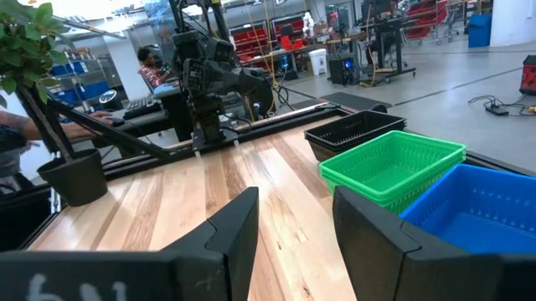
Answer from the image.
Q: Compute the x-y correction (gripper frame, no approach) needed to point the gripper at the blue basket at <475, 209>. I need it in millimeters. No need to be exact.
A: 219 mm right, then 111 mm down
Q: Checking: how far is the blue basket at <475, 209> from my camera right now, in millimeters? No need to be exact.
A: About 301 mm
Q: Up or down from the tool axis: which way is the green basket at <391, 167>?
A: Down
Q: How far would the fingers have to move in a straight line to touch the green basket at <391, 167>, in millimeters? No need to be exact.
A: About 378 mm
